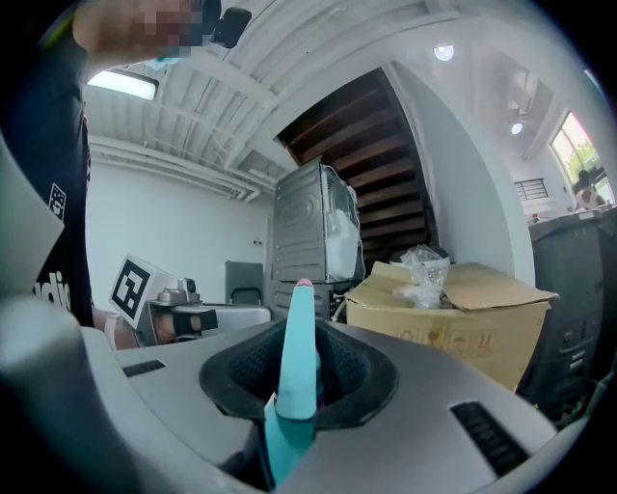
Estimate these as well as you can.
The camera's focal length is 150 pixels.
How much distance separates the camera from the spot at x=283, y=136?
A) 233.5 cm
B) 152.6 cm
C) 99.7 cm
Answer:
B) 152.6 cm
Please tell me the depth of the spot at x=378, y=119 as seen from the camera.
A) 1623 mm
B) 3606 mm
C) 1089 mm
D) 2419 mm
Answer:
C) 1089 mm
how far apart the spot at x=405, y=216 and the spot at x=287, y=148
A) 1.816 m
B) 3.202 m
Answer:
A) 1.816 m
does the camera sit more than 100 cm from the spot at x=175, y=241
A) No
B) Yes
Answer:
B) Yes
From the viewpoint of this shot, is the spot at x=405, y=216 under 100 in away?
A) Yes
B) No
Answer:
A) Yes
